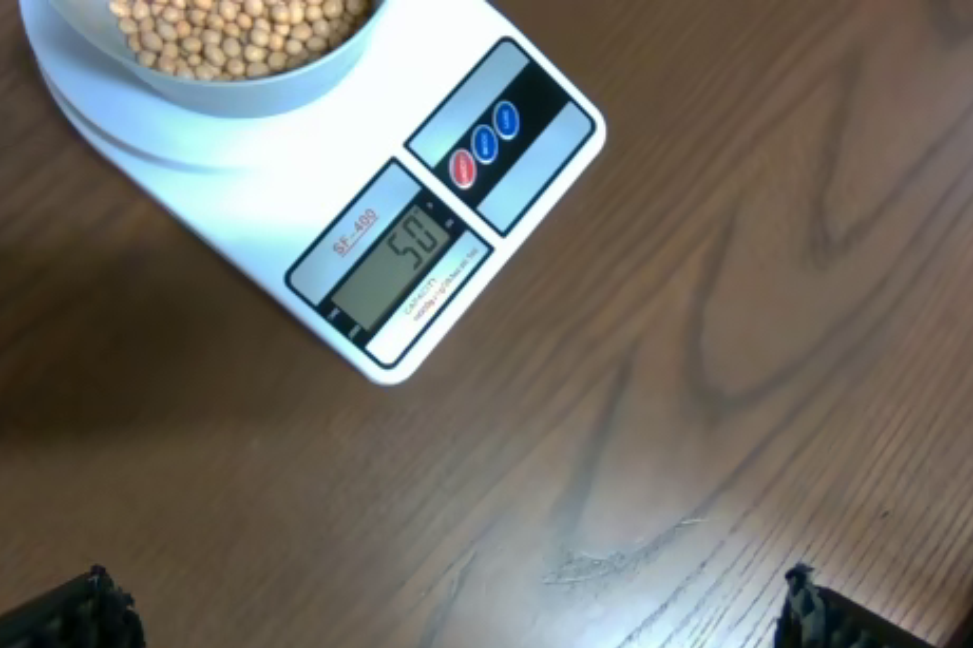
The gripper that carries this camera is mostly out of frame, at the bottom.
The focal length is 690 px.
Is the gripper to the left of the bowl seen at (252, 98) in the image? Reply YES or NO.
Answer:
NO
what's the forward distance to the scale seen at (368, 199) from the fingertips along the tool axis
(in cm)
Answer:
Roughly 20.5 cm
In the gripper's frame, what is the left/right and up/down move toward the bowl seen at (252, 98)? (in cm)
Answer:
Left by 6.8 cm; up by 5.7 cm
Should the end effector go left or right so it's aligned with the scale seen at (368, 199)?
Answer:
Left
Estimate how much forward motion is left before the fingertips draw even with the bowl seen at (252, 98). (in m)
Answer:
Roughly 0.169 m
